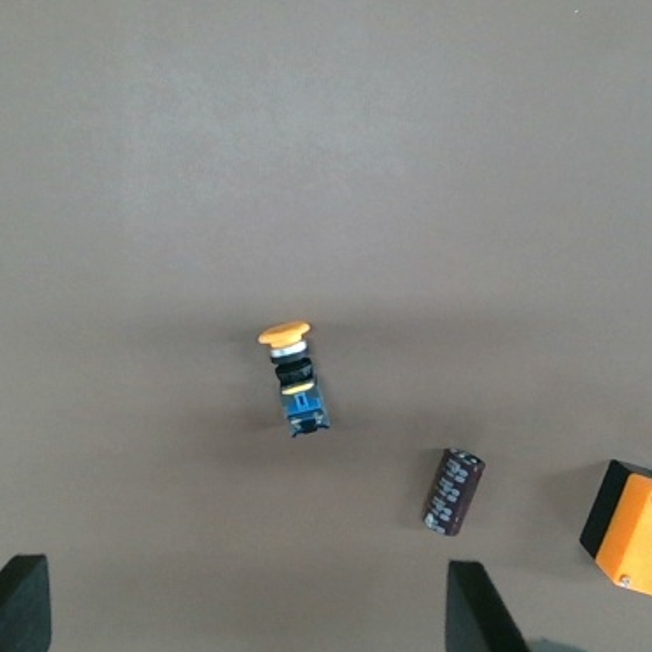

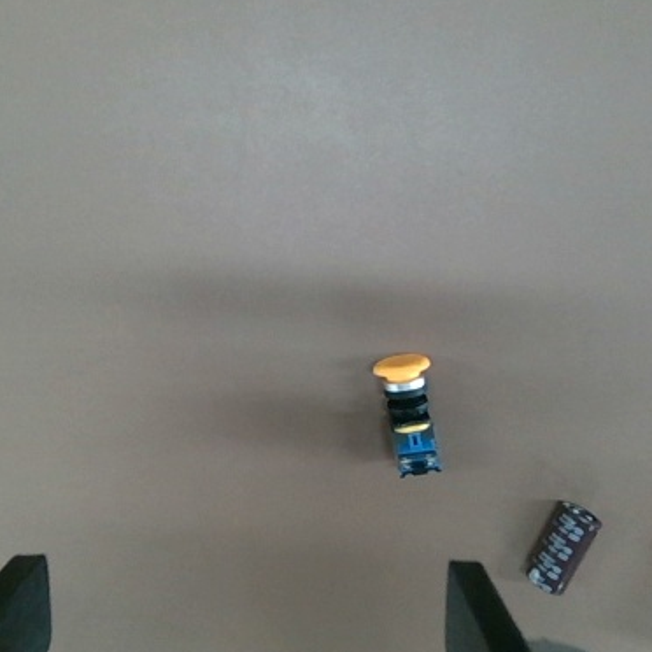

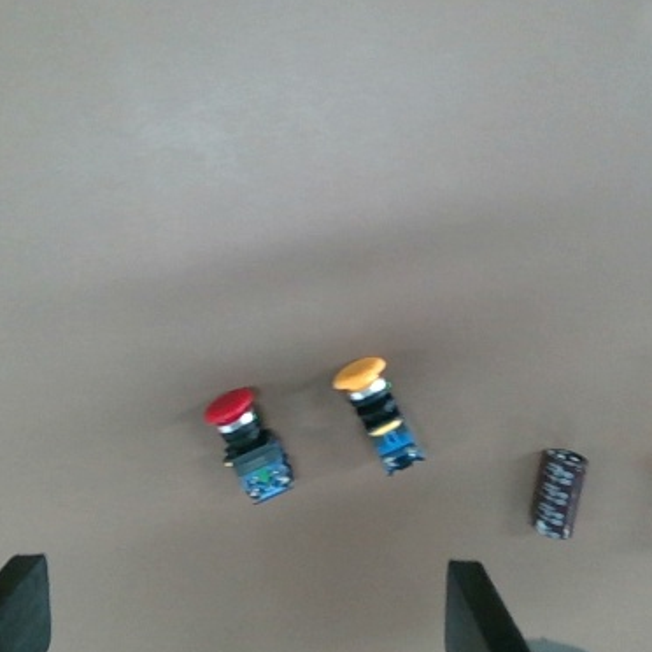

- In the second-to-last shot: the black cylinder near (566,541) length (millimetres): 66
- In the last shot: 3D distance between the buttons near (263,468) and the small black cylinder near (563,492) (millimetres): 220
